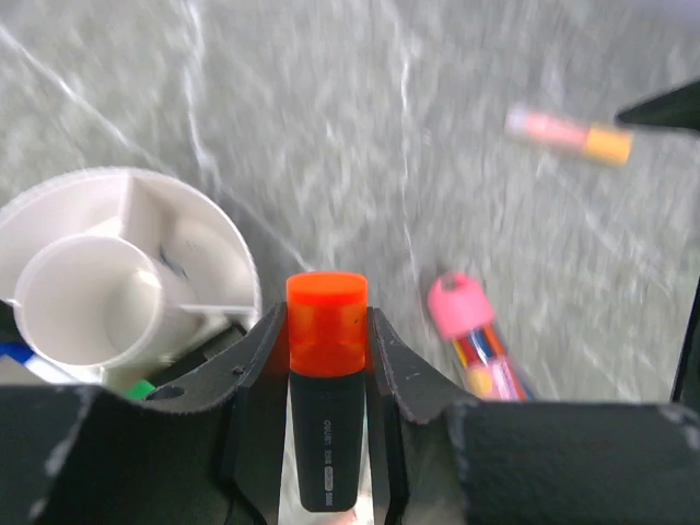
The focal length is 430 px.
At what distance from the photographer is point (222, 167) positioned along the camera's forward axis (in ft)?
1.11

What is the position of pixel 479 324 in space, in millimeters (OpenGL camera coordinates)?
(92, -41, -301)

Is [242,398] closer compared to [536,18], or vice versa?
[242,398]

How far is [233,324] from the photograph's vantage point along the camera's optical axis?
0.26 meters

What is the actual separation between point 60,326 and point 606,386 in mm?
385

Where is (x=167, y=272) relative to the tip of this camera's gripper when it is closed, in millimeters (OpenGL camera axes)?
(-87, 14, -70)

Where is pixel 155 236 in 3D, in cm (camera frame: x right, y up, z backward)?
(-12.9, 1.9, -28.6)

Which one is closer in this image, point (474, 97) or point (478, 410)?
point (478, 410)

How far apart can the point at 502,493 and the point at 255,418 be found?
60mm

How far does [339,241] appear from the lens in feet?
1.12

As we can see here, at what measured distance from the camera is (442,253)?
351 mm

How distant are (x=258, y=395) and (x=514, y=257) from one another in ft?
1.05

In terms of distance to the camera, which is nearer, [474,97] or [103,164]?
[103,164]

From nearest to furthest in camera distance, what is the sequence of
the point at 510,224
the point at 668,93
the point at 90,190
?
the point at 668,93 → the point at 90,190 → the point at 510,224

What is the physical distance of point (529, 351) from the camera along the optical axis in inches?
13.58

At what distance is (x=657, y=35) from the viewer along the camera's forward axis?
43.6 centimetres

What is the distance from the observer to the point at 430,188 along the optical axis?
362 mm

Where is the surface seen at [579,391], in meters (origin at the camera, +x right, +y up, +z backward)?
(0.187, -0.102, -0.344)

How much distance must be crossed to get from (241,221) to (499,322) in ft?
0.72

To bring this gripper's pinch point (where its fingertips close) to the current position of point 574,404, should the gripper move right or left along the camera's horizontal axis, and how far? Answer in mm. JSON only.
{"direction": "right", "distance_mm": 24}

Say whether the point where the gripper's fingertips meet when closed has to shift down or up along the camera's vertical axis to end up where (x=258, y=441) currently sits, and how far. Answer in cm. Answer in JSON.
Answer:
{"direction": "down", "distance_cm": 1.7}

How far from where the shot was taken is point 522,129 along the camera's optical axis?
37.7 centimetres

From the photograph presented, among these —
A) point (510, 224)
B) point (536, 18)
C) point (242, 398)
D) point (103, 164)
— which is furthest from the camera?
point (536, 18)

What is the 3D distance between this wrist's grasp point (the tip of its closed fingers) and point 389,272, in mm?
196

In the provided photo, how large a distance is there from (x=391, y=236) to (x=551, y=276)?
0.14 metres

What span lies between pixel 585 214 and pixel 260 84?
0.30 m

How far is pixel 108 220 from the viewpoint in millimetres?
274
